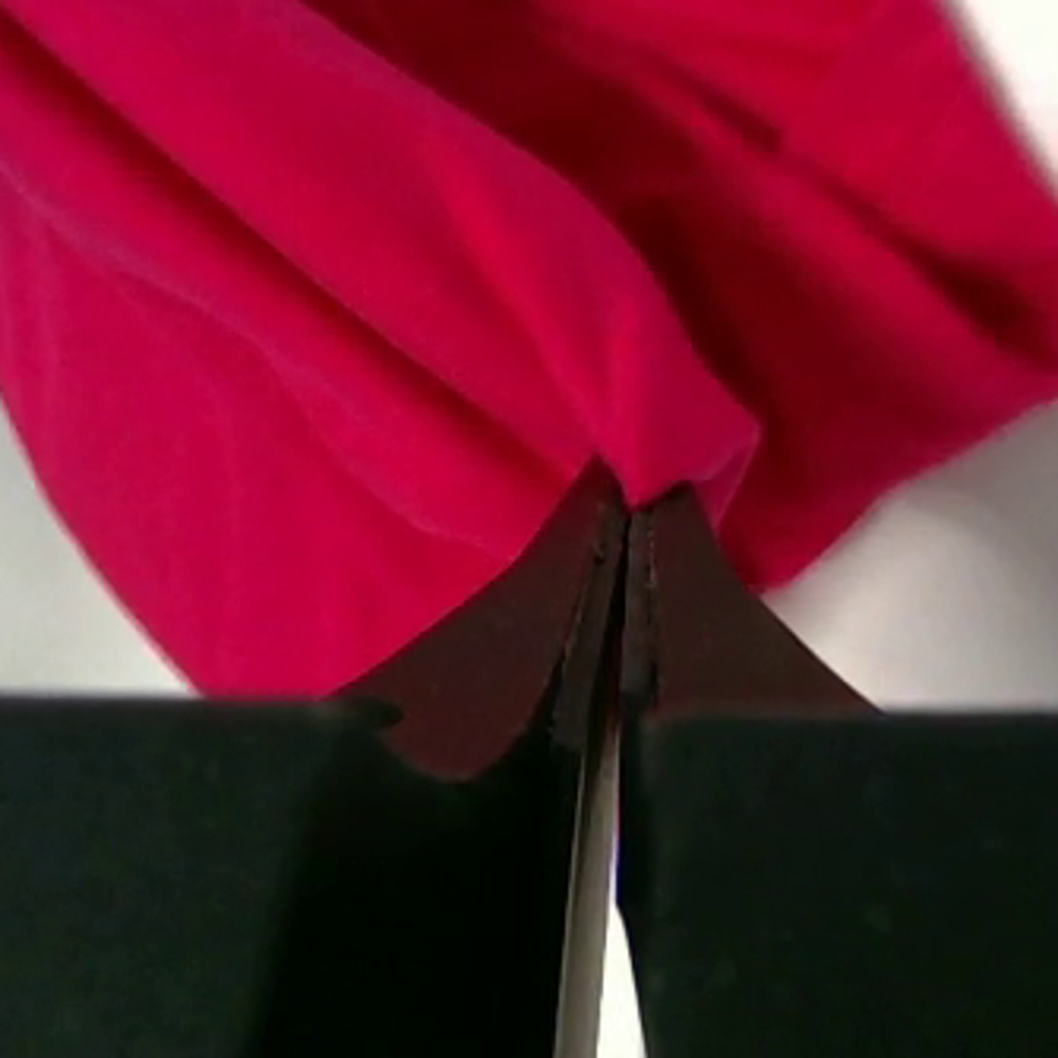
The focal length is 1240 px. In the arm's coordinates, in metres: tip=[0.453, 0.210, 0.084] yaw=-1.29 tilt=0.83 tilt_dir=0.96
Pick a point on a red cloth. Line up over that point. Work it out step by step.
Red cloth: at (317, 298)
Going straight down, the gripper lands at: (844, 379)
Gap right in the picture ~ -0.047 m
Gap up in the picture ~ 0.018 m
Picture right, in the arm's axes = (cos(yaw), sin(yaw)) = (cos(-1.29), sin(-1.29)) = (0.277, -0.961)
Picture up, in the arm's axes = (-sin(yaw), cos(yaw)) = (0.961, 0.277)
Move = gap right * picture right + gap up * picture up = -0.047 * (0.277, -0.961) + 0.018 * (0.961, 0.277) = (0.004, 0.050) m
Goal = tip + move = (0.453, 0.210) + (0.004, 0.050) = (0.457, 0.260) m
Distance to move = sqrt(0.004**2 + 0.050**2) = 0.050 m
Lined up already (within 0.02 m)? 0.050 >= 0.02, so no
